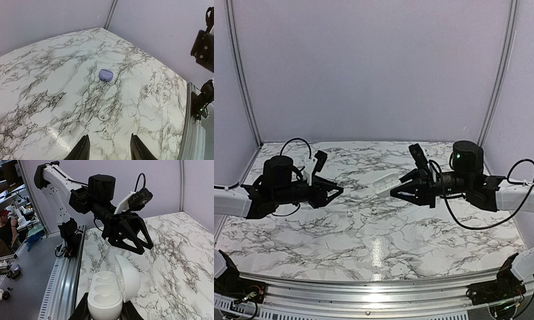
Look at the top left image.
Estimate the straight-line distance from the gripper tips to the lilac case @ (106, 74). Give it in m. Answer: 0.293
